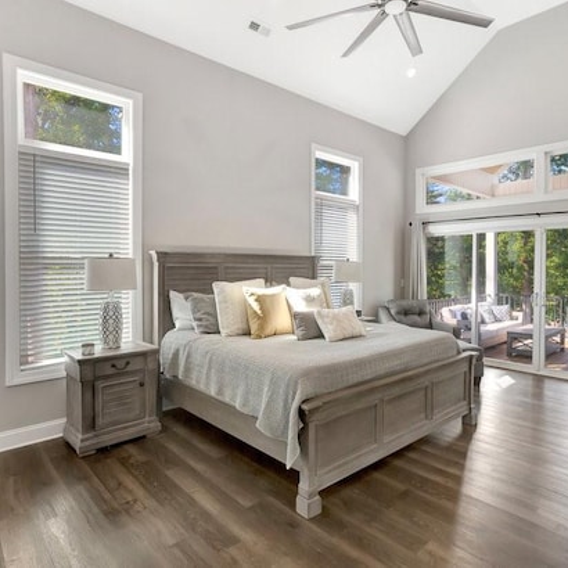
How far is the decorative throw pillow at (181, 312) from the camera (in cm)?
384.1
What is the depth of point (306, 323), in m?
3.395
